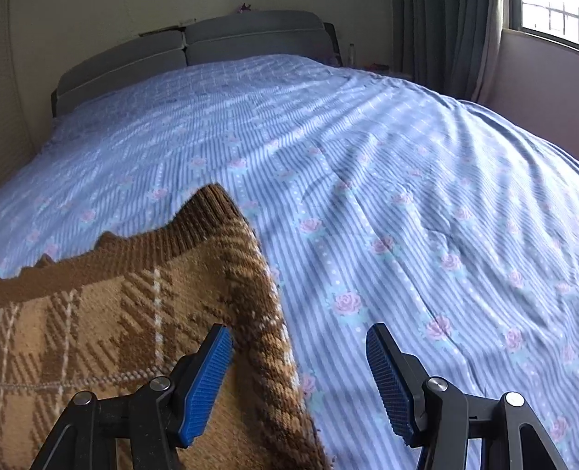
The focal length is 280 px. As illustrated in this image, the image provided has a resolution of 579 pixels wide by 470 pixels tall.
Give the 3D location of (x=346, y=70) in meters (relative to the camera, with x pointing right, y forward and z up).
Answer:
(0.273, 1.218, 0.825)

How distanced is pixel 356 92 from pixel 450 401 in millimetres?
786

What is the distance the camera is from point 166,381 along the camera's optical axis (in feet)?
0.229

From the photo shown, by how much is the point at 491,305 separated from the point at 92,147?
80.2 cm

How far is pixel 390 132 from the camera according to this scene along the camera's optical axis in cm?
41.6

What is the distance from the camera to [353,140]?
1.259ft

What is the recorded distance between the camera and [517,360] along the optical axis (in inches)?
5.42

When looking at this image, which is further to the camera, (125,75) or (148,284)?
(125,75)

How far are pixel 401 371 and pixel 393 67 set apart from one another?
96.55 inches

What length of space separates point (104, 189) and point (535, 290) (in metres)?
0.513

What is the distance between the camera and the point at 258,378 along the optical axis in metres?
0.115

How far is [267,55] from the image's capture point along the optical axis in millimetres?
1292

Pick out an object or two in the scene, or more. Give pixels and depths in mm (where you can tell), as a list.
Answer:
- sweater [111,327]: 151 mm
- curtain [446,6]

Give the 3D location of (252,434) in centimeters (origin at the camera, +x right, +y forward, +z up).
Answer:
(-1.7, 9.7, -8.4)

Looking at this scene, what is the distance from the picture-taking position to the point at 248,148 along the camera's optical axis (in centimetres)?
37.7

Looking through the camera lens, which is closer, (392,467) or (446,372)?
(392,467)

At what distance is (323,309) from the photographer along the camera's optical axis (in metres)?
0.187

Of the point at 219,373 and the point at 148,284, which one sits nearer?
the point at 219,373
